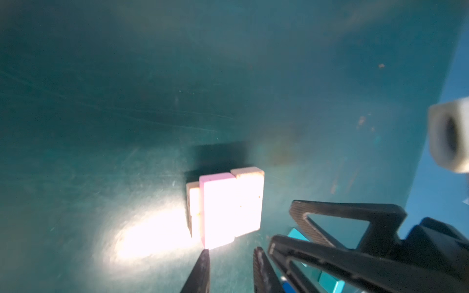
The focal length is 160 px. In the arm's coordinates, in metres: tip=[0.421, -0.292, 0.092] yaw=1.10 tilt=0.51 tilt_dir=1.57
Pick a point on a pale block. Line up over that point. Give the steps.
Pale block: pixel (250, 176)
Where the gripper would land: (204, 211)
Gap right in the image: about 0.044 m
Gap up in the image: about 0.021 m
Image right, in the arm's axes = (cos(yaw), sin(yaw)) = (cos(1.10), sin(1.10)) = (0.454, 0.891)
Image up, in the arm's axes = (-sin(yaw), cos(yaw)) = (-0.891, 0.454)
Move = gap right * image right + gap up * image up = 0.044 * (0.454, 0.891) + 0.021 * (-0.891, 0.454) = (0.001, 0.049) m
Target = tip + move = (0.421, -0.292) + (0.001, 0.049) = (0.422, -0.243) m
Length of the move = sqrt(0.001^2 + 0.049^2) = 0.049 m
Lined up before the move (within 0.02 m)? 0.049 >= 0.02, so no
